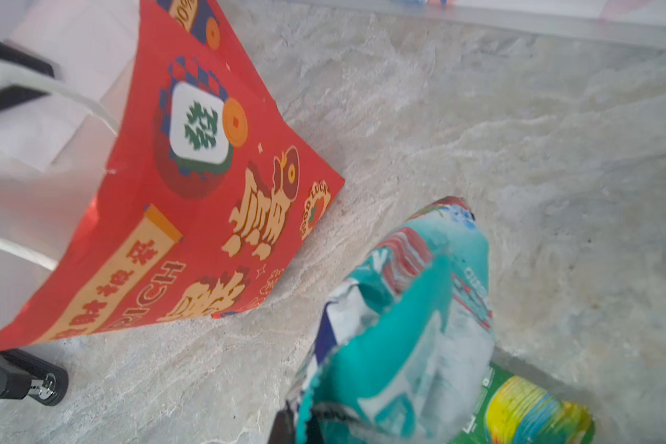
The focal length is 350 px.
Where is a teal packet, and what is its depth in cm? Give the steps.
Position in the image: (397, 415)
Edges: (340, 284), (469, 417)
Size in pixels = √((469 - 340)² + (417 - 284)²) = 185 px
Actual size ≈ 5.0 cm
Depth = focal length · actual size / size in pixels = 350 · 5.0 / 185 = 9.5 cm
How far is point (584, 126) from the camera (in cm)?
31.4
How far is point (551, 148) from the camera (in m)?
0.32
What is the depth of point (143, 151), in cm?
15.0
